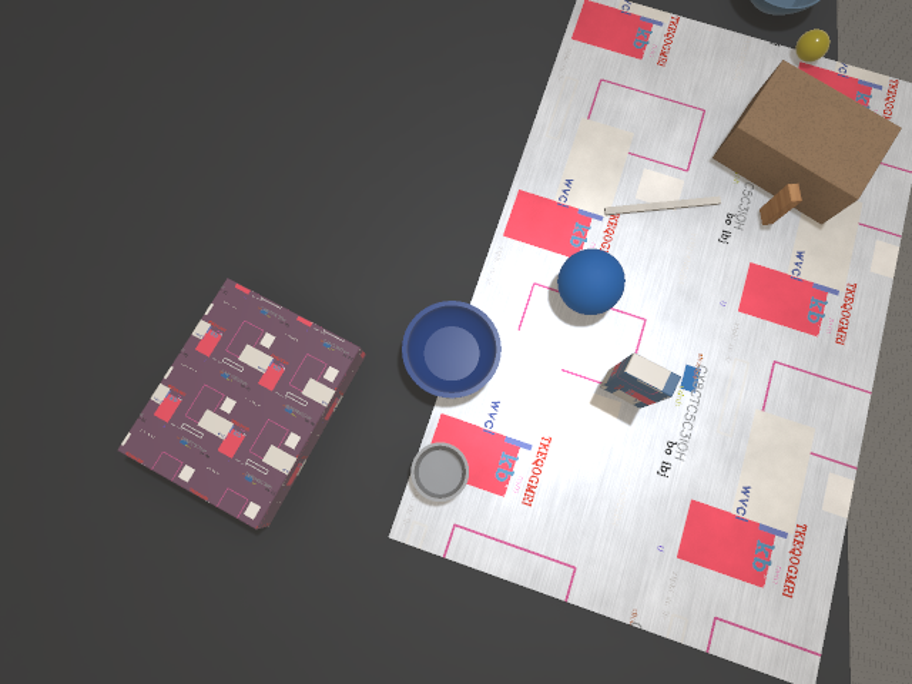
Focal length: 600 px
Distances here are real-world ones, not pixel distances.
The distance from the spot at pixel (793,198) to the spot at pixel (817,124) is 8.4 cm.
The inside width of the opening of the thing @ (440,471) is 4.8 cm.
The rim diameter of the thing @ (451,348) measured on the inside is 8.6 cm.
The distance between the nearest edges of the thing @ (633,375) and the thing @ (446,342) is 10.3 cm.
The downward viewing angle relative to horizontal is 77°.
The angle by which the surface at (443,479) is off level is 0°.
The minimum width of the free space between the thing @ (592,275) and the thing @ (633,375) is 5.2 cm.
